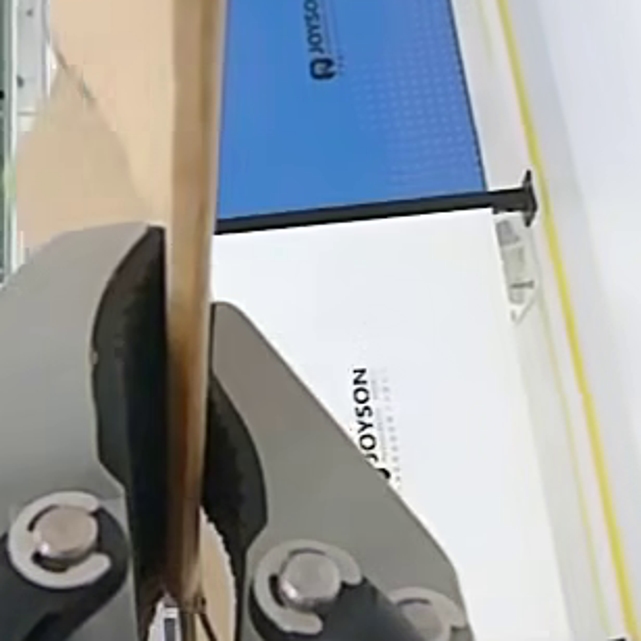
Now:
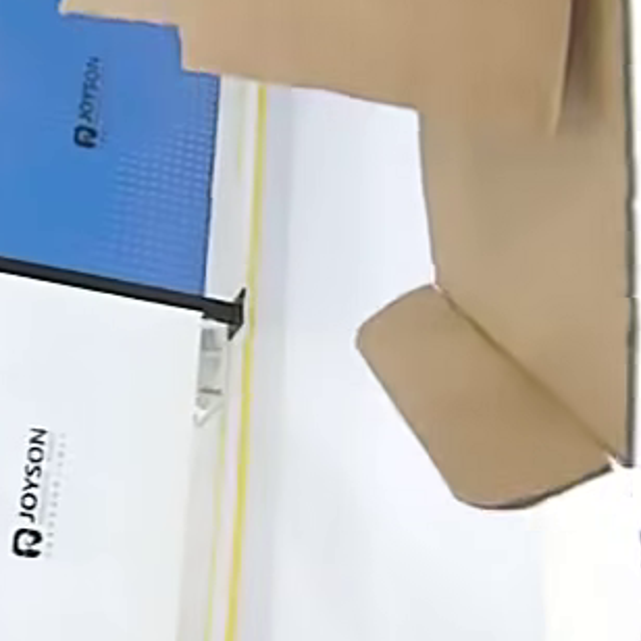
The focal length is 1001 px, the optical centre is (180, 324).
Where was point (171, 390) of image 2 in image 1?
[481, 294]
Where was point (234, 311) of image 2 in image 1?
[524, 196]
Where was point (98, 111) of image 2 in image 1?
[328, 38]
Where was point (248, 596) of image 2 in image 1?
[620, 485]
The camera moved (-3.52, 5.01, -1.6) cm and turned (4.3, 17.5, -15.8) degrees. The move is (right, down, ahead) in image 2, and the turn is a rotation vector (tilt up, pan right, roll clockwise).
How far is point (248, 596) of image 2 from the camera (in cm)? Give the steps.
Match in image 1: (620, 485)
Lens distortion: small
Without the rotation = (620, 485) rotated by (-4.3, -17.5, 15.8) degrees = (232, 616)
Shift in y = 616 - 596 = 20 px
Pixels from centre = 616 - 324 = 292 px
Depth = (focal length · move down - pixels from centre · move ahead) / shift = (1001 · 5.01 - 292 · (-1.6)) / 20 = (5015.01 - (-467.2)) / 20 = 5482.21 / 20 = 274.1 cm
